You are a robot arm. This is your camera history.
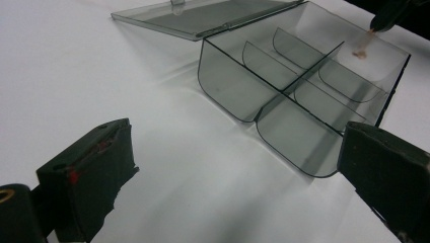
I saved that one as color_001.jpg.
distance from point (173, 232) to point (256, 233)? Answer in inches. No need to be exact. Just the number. 2
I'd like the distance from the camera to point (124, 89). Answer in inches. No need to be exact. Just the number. 7
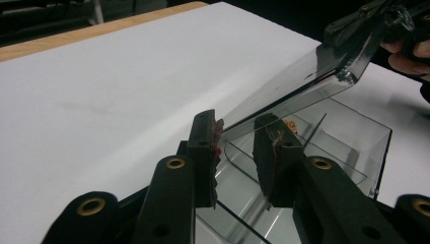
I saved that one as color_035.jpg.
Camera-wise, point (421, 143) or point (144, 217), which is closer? point (144, 217)
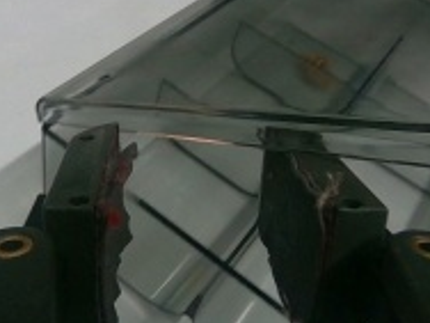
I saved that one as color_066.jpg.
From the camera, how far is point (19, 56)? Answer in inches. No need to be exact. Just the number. 8
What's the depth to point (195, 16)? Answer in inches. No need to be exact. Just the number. 7
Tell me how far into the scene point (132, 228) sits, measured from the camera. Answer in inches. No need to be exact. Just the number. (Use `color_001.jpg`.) 4
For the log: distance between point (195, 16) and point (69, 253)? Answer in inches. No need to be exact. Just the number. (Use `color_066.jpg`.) 5
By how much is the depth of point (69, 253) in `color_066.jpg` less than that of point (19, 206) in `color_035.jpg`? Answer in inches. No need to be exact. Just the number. 4
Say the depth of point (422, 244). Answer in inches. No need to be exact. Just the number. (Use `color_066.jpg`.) 3
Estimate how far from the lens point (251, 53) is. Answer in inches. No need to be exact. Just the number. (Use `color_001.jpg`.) 9
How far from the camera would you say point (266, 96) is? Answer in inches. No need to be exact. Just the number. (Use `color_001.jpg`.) 6
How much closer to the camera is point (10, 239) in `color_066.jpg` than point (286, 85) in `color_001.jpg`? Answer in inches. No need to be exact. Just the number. 6
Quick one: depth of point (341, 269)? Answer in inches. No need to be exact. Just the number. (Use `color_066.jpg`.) 3
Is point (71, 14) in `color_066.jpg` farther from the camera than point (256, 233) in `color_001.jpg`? yes
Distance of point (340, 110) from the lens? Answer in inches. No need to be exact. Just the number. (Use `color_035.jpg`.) 10
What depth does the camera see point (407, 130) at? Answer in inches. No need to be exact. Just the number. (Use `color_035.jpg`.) 12
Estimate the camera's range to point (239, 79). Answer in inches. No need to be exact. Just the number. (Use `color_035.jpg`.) 13
